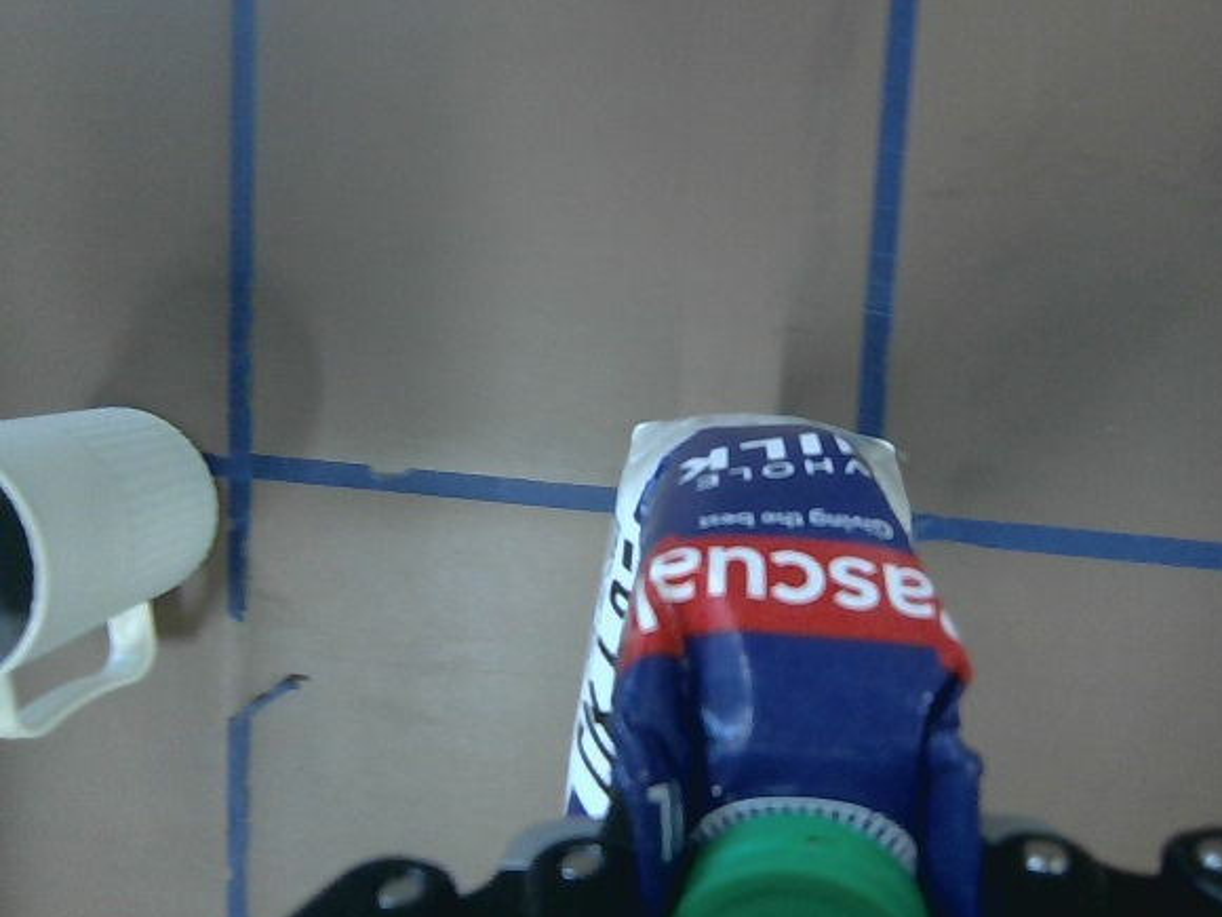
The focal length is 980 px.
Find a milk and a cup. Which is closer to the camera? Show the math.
Milk: at (782, 631), depth ≈ 13.0 cm
Cup: at (83, 528), depth ≈ 31.1 cm
Comparison: 13.0 < 31.1
Closer to the camera: milk
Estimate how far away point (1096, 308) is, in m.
0.339
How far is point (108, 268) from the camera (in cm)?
38.3
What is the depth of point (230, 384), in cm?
38.3
